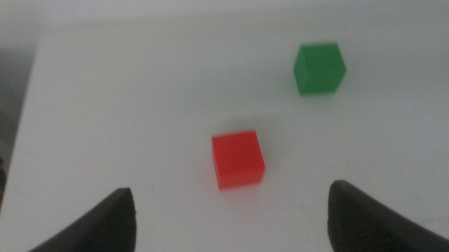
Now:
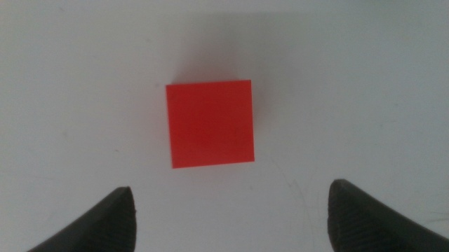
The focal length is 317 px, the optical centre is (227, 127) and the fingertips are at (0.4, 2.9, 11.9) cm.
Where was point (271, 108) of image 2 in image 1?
[274, 160]
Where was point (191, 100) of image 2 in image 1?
[225, 142]
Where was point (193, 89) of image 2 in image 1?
[225, 137]
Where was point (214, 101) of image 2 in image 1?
[237, 140]
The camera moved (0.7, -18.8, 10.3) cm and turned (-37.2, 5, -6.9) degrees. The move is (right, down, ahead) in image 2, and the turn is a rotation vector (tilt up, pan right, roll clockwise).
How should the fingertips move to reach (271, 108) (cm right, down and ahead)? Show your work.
In image 1: (274, 160)
Lens distortion: small
Without the rotation = (274, 160) rotated by (37.2, -5, 6.9) degrees = (259, -59)
Shift in y = -59 - 108 = -167 px
Pixels from centre = -59 - 127 = -186 px
Depth = (focal length * move down - pixels from centre * move ahead) / shift = (317 * (-18.8) - (-186) * 10.3) / (-167) = (-5959.6 - (-1915.8)) / (-167) = -4043.8 / (-167) = 24.2 cm
Right of the camera = (x - centre x) * depth / focal length = (271 - 227) * 24.2 / 317 = 3.4 cm
Down from the camera = (y - centre y) * depth / focal length = (108 - 127) * 24.2 / 317 = -1.5 cm
Offset = (right, down, depth) - fingertips = (3.4, -1.5, 24.2) - (0.4, 2.9, 11.9) = (3.0, -4.4, 12.3) cm
Would closing now pinch that exact spot? no
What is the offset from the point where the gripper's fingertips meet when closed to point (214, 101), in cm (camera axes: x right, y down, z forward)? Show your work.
In image 1: (237, 140)
Lens distortion: small
Without the rotation = (237, 140) rotated by (37.2, -5, 6.9) degrees = (220, -94)
Shift in y = -94 - 101 = -195 px
Pixels from centre = -94 - 127 = -221 px
Depth = (focal length * move down - pixels from centre * move ahead) / shift = (317 * (-18.8) - (-221) * 10.3) / (-195) = (-5959.6 - (-2276.3)) / (-195) = -3683.3 / (-195) = 18.9 cm
Right of the camera = (x - centre x) * depth / focal length = (214 - 227) * 18.9 / 317 = -0.8 cm
Down from the camera = (y - centre y) * depth / focal length = (101 - 127) * 18.9 / 317 = -1.6 cm
Offset = (right, down, depth) - fingertips = (-0.8, -1.6, 18.9) - (0.4, 2.9, 11.9) = (-1.2, -4.5, 7.0) cm
Would closing now pinch that exact spot? no
